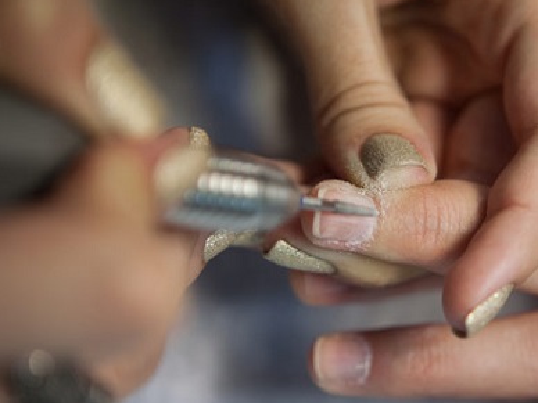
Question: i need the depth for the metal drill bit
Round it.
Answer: Roughly 25 centimeters

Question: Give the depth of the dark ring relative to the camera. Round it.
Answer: Roughly 22 centimeters

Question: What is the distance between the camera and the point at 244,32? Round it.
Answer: Roughly 35 centimeters

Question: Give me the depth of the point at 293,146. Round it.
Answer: Roughly 35 centimeters

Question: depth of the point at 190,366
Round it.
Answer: Roughly 34 centimeters

